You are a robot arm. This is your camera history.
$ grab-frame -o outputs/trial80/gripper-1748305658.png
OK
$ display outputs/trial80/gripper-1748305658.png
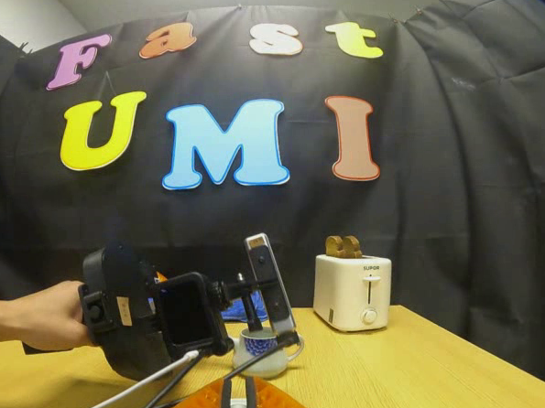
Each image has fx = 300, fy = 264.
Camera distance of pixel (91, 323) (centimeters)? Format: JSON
{"answer_cm": 17.4}

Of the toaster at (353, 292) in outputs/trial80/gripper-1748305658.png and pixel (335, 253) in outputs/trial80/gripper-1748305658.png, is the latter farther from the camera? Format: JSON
{"answer": true}

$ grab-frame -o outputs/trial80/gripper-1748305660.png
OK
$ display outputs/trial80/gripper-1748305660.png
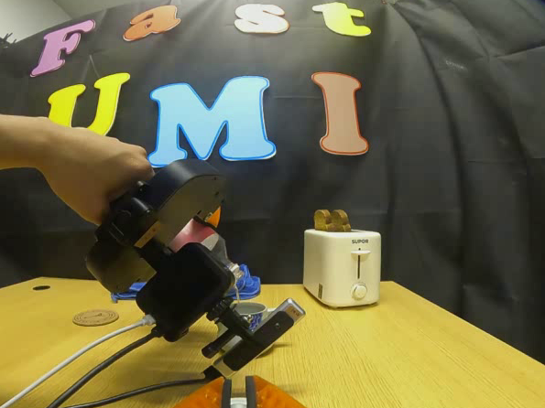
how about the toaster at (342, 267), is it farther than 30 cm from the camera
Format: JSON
{"answer": true}

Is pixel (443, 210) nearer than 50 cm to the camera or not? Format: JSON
{"answer": false}

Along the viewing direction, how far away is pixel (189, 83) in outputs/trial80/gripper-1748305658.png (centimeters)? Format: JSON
{"answer_cm": 85.7}

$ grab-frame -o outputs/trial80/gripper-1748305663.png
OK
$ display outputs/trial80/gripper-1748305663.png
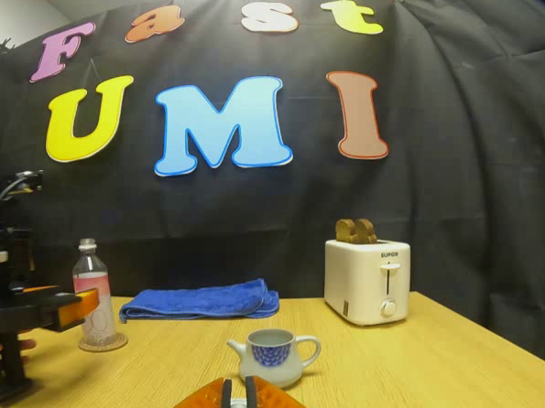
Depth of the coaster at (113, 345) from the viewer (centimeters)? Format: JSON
{"answer_cm": 37.1}

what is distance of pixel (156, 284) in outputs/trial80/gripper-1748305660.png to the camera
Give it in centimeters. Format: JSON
{"answer_cm": 19.3}

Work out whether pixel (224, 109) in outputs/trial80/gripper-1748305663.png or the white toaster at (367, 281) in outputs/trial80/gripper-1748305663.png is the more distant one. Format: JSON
{"answer": "pixel (224, 109) in outputs/trial80/gripper-1748305663.png"}

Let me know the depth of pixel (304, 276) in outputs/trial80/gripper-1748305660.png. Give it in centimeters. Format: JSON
{"answer_cm": 69.8}

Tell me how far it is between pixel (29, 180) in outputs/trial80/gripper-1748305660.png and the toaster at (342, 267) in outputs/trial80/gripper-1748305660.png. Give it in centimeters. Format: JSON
{"answer_cm": 94.2}

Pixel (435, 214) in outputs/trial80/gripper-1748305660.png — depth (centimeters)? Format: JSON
{"answer_cm": 74.8}

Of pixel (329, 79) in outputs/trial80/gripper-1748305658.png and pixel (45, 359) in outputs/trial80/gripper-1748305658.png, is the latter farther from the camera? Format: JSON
{"answer": false}

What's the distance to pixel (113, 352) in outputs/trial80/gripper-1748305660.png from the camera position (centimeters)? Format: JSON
{"answer_cm": 30.5}

